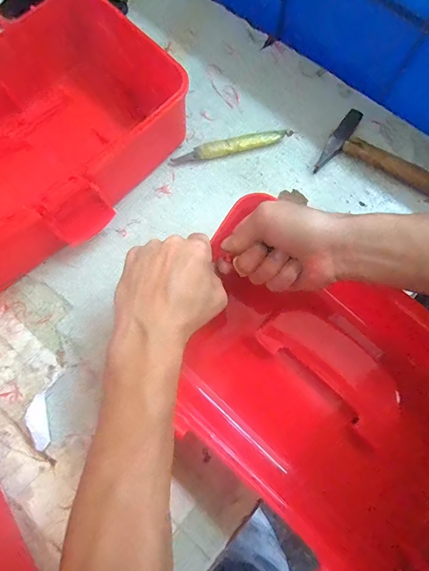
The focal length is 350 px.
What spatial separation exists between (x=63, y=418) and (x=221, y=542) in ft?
0.645

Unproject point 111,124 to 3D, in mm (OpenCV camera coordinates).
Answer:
(-125, -196, 421)

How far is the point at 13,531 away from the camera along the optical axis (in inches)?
11.89

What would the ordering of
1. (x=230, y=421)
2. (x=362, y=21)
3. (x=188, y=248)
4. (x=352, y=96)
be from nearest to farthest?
(x=188, y=248) < (x=230, y=421) < (x=362, y=21) < (x=352, y=96)

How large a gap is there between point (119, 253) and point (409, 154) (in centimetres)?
37.5

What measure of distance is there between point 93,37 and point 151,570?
500mm

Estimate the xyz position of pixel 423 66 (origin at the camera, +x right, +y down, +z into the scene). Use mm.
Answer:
(232, -244, 385)

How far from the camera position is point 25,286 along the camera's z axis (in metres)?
0.389

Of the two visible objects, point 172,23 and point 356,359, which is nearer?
point 356,359

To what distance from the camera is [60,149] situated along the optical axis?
1.359 feet

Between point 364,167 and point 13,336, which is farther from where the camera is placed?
point 364,167

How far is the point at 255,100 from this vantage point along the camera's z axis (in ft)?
1.463

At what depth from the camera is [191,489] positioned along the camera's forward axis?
1.110ft

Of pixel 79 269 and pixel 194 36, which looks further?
pixel 194 36

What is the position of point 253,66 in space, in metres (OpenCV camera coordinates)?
(0.051, -0.292, 0.460)

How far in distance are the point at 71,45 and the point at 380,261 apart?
415 mm

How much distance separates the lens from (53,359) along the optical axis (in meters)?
0.368

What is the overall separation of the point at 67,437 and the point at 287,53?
21.15 inches

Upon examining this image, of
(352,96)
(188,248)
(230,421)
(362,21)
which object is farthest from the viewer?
(352,96)

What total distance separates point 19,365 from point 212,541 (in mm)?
262

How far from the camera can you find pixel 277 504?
0.900 ft

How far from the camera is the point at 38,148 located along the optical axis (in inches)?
16.34

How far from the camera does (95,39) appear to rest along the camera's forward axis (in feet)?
1.299
